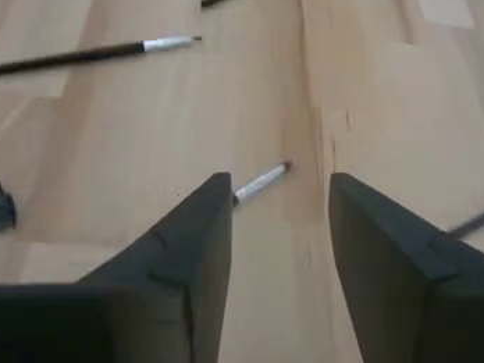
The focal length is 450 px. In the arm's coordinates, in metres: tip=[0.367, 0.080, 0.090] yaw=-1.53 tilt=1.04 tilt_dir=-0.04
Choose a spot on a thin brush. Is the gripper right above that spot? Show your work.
Thin brush: pixel (260, 181)
Spot straight below the gripper: (230, 314)
Offset right in the image ~ 0.013 m
Offset up in the image ~ 0.064 m
Image right, in the arm's axes = (cos(yaw), sin(yaw)) = (cos(-1.53), sin(-1.53)) = (0.041, -0.999)
Image up, in the arm's axes = (-sin(yaw), cos(yaw)) = (0.999, 0.041)
Move = offset right * image right + offset up * image up = 0.013 * (0.041, -0.999) + 0.064 * (0.999, 0.041) = (0.064, -0.010) m
New position = tip + move = (0.367, 0.080) + (0.064, -0.010) = (0.431, 0.070) m
Distance to move = sqrt(0.064**2 + (-0.010)**2) = 0.065 m
Lined up (within 0.02 m)? 0.065 >= 0.02, so no
